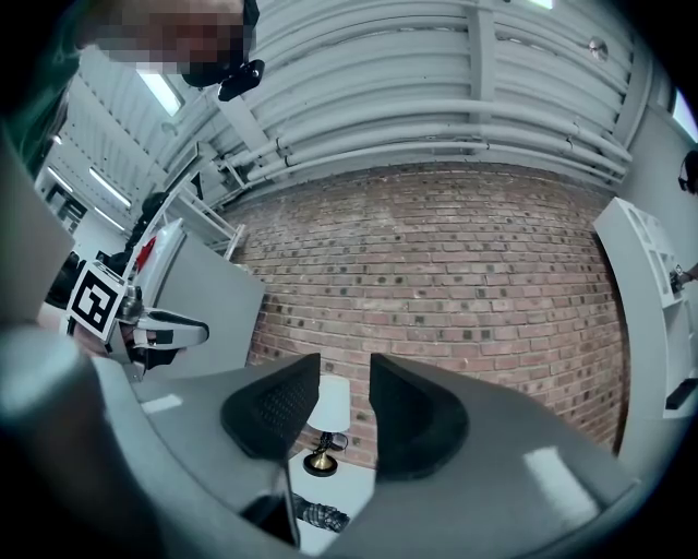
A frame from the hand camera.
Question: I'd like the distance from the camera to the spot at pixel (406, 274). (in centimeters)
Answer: 72.4 cm

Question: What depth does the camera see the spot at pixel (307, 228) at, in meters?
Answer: 1.063 m

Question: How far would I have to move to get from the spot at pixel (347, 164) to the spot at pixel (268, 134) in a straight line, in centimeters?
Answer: 88.4 cm

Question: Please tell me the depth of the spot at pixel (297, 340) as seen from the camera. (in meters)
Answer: 0.747 m

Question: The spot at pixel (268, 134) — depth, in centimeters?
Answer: 124.9 cm

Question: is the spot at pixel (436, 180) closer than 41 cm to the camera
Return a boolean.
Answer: false

